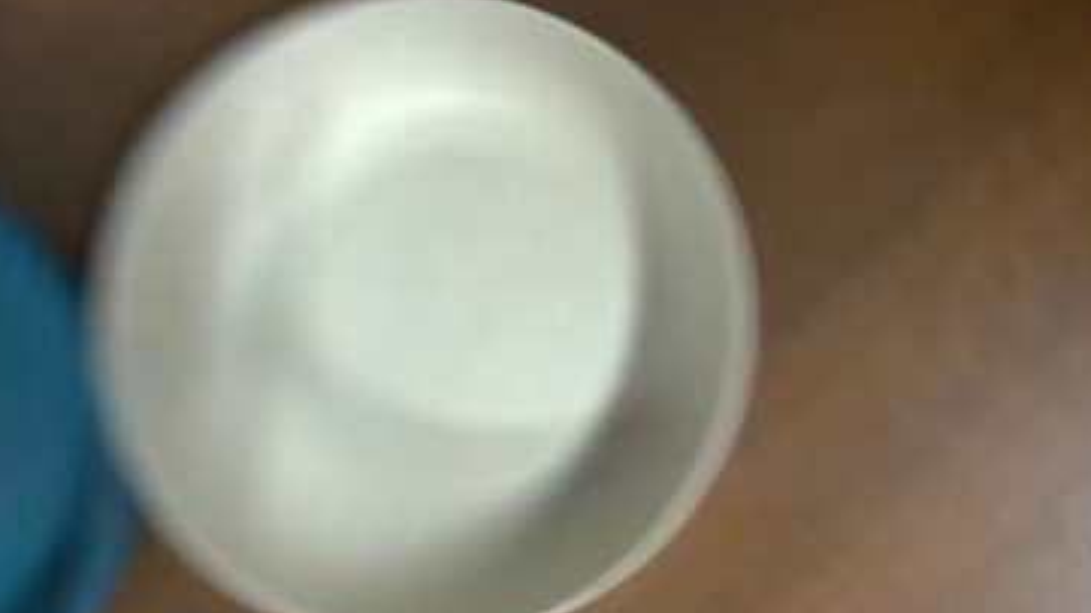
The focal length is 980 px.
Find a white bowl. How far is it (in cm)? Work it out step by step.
Location: (424, 300)
Opposite edges: (95, 318), (754, 318)
Size in the image = 754 - 95 = 659 px
Physical size ≈ 20.9 cm
Distance = focal length * physical size / size in the image = 980 * 20.9 / 659 = 31.1 cm
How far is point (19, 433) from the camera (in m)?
0.351
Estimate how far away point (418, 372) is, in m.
0.344
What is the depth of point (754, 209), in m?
0.340
